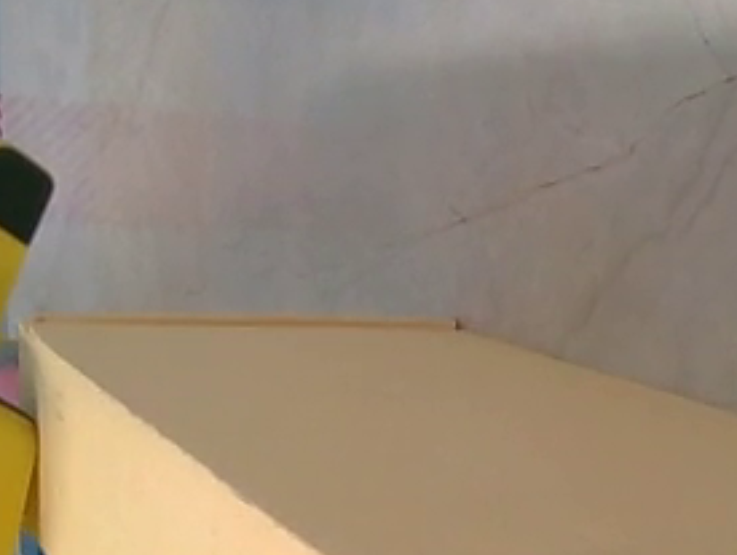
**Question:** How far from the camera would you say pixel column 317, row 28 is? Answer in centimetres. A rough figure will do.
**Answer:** 33 cm.

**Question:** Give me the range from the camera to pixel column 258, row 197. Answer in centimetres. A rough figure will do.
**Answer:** 37 cm.

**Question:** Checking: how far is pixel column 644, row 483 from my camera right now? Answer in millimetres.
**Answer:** 130 mm.

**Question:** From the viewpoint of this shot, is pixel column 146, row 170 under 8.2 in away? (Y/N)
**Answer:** N.

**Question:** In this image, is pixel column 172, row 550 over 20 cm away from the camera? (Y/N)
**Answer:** N.

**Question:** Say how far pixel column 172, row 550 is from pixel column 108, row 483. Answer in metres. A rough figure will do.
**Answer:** 0.03 m.

